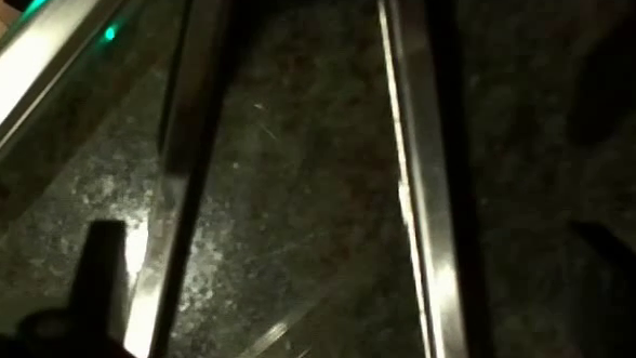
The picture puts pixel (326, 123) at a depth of 0.200 meters.
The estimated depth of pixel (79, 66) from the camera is 0.200 meters.
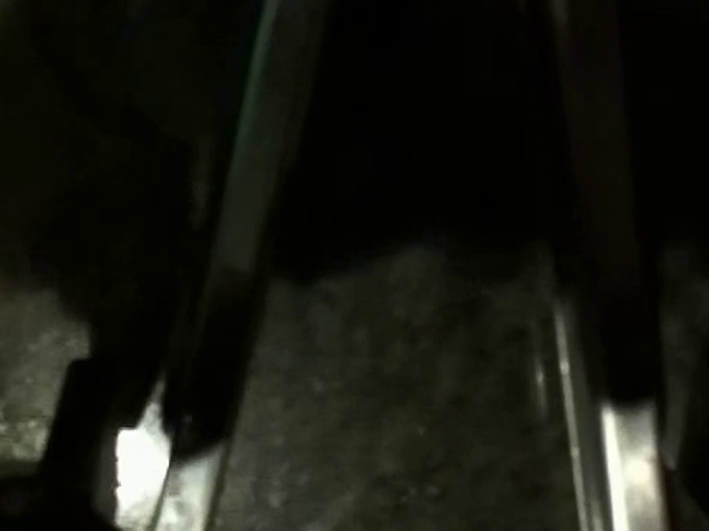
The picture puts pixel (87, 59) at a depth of 0.145 meters.
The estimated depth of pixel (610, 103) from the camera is 0.150 meters.
